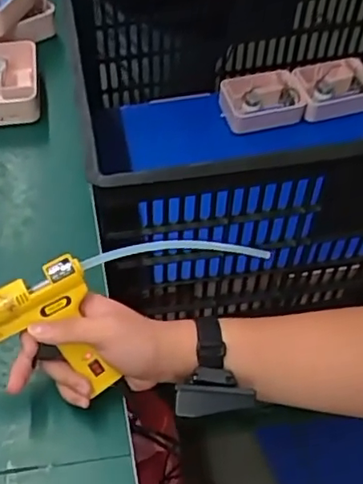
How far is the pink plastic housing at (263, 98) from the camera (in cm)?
101.3
